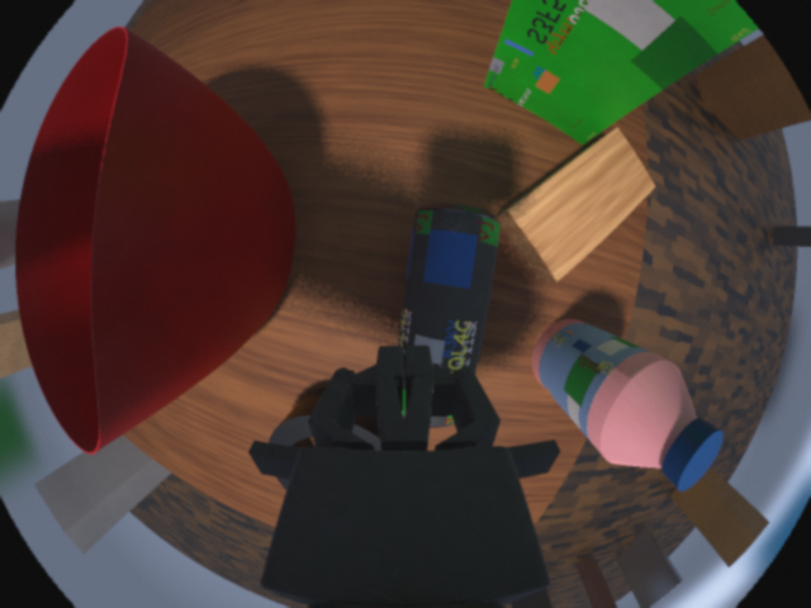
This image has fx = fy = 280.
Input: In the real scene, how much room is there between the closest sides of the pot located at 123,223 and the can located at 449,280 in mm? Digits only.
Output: 83
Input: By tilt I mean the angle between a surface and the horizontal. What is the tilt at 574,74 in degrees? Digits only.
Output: 90
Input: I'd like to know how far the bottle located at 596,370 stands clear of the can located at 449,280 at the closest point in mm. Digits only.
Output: 51
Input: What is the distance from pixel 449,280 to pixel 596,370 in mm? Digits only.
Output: 94
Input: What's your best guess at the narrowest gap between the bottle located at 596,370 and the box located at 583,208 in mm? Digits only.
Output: 38
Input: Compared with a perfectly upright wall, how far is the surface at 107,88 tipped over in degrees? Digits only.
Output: 1
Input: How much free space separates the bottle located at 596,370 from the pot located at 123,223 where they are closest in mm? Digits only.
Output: 185
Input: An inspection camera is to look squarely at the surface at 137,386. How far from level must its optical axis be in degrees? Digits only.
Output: 0
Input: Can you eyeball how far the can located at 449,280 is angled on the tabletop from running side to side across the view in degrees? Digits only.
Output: 82
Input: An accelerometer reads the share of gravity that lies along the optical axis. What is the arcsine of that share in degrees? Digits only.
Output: 81
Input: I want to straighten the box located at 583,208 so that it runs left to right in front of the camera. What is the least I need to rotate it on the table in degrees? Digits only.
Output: 39
